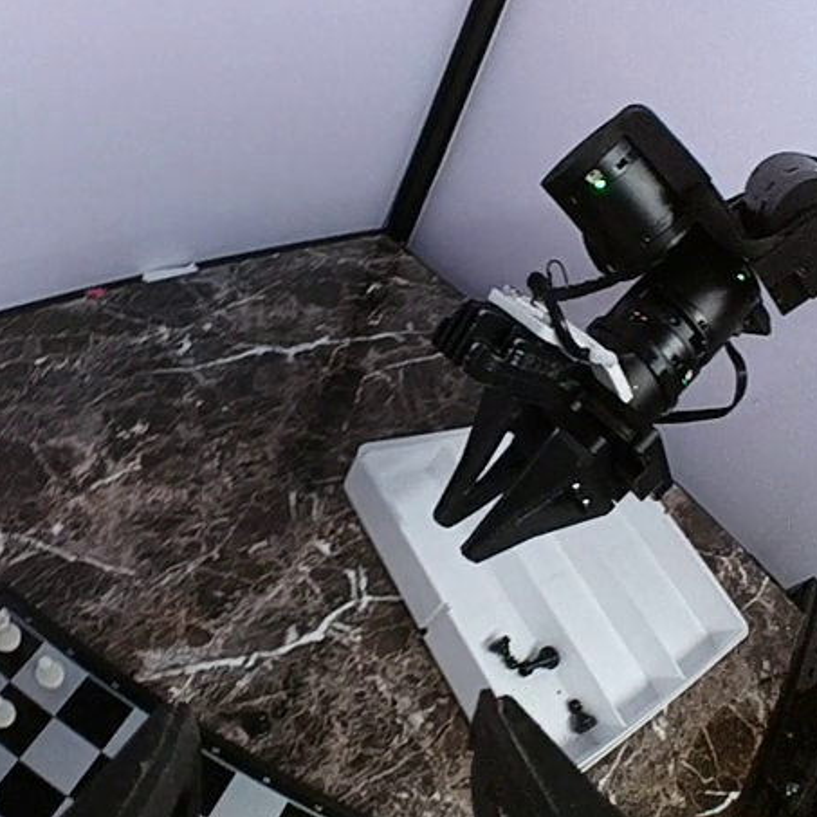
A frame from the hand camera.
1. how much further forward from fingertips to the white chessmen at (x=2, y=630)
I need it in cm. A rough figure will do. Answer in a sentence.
The axial distance from the jaws to the white chessmen at (x=2, y=630) is 15 cm.
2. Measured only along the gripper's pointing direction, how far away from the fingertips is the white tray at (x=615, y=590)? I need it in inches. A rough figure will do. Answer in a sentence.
Measured along the approach axis, the fingertips are short of the white tray at (x=615, y=590) by 11 in.
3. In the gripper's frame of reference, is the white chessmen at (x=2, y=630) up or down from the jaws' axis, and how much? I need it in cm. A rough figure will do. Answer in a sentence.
In the gripper frame, the vertical correction needed to align with the white chessmen at (x=2, y=630) is 15 cm down.
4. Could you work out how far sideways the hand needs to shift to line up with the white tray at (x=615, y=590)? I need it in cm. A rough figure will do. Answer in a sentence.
For the fingers to line up with the white tray at (x=615, y=590), the hand should shift 23 cm right.
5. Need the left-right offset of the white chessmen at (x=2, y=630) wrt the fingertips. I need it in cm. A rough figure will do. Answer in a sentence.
Relative to the jaws, the side-to-side position of the white chessmen at (x=2, y=630) is 18 cm left.
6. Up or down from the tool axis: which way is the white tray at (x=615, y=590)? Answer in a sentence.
In the tool frame, pointing straight at the white tray at (x=615, y=590) requires the gripper to move down.
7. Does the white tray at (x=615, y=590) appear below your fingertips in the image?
No.
